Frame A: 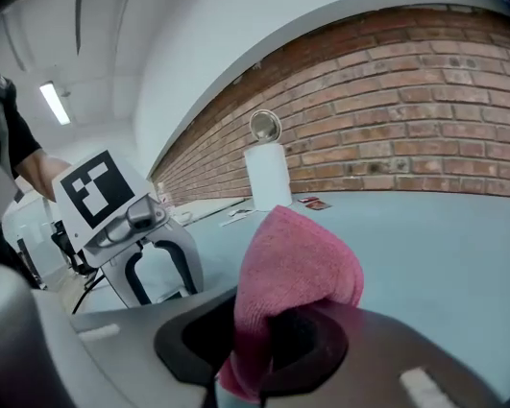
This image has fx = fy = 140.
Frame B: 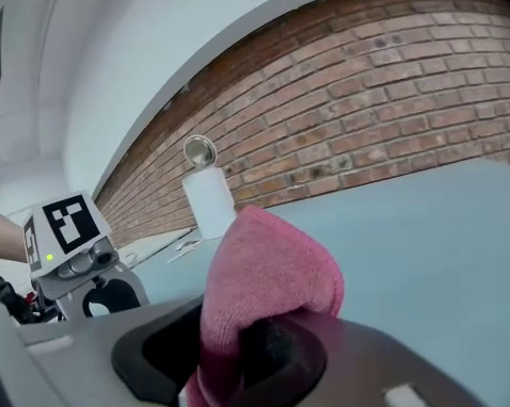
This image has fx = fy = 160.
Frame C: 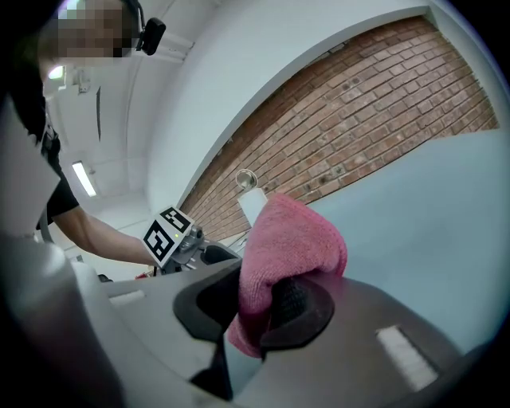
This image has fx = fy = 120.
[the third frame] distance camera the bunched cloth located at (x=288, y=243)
Approximately 7.9 cm.
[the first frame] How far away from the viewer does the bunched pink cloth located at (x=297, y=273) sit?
Approximately 7.0 cm.
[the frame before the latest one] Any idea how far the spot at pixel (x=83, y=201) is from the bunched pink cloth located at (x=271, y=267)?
Approximately 19.5 cm.
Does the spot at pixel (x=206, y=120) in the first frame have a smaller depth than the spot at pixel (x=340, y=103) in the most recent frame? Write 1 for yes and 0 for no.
0
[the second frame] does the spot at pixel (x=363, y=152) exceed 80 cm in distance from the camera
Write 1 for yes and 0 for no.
0
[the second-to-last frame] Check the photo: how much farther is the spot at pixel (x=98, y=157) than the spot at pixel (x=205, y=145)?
Approximately 44.7 cm.
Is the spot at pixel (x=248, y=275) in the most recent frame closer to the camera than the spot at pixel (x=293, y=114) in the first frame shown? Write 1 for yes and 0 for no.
1
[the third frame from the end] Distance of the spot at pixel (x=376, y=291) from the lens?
Approximately 11.4 cm.
